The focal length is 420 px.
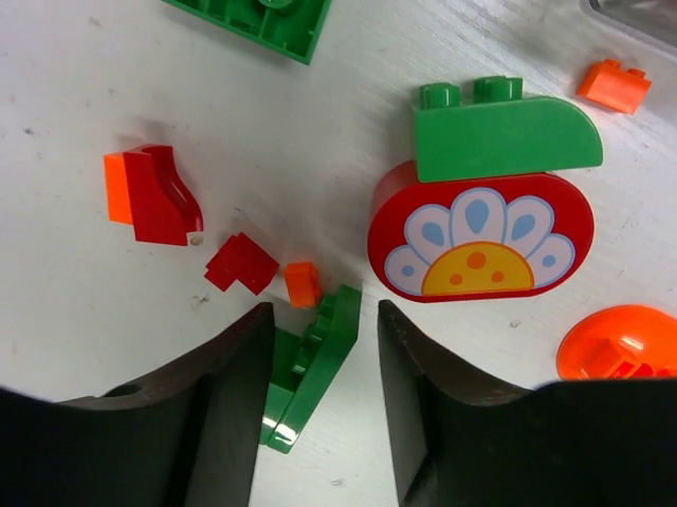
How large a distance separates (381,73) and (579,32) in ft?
0.19

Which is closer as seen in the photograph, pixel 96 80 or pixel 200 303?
pixel 96 80

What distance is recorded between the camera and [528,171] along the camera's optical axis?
11.0 cm

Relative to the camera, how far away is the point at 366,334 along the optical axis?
0.571ft

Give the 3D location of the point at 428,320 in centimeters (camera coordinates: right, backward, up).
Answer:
(3.6, -16.9, -2.6)

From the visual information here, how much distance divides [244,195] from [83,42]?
2.80 inches

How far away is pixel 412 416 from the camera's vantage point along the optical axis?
6.9 centimetres

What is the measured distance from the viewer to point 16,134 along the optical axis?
15.1cm

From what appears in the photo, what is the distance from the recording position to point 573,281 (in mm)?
156

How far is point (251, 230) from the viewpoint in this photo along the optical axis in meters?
0.16

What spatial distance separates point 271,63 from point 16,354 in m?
0.18

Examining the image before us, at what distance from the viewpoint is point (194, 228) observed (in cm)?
15.2

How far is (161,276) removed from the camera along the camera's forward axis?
0.561 feet

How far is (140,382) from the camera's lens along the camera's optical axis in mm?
80

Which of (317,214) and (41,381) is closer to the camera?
(317,214)

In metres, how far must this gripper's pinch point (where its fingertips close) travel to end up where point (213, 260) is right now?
0.04

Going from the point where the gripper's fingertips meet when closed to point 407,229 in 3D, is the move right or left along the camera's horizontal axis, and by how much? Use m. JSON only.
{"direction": "right", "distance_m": 0.024}

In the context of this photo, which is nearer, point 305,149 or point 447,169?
point 447,169

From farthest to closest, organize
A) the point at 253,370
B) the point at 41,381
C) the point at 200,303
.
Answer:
1. the point at 41,381
2. the point at 200,303
3. the point at 253,370

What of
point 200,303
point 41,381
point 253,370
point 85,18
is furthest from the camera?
point 41,381

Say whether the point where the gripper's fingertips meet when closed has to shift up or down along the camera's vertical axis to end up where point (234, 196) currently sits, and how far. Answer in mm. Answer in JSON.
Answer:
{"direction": "up", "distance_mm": 41}

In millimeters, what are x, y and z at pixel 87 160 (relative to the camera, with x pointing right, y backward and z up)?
(-93, -153, 36)

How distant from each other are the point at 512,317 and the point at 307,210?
0.09 m

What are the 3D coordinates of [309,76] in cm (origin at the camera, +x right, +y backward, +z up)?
(-1.0, -13.4, 5.8)

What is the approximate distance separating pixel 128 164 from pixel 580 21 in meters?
0.15

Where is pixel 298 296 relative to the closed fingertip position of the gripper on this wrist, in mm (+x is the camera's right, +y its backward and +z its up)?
(-11, -11, 4)

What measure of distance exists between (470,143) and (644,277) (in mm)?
98
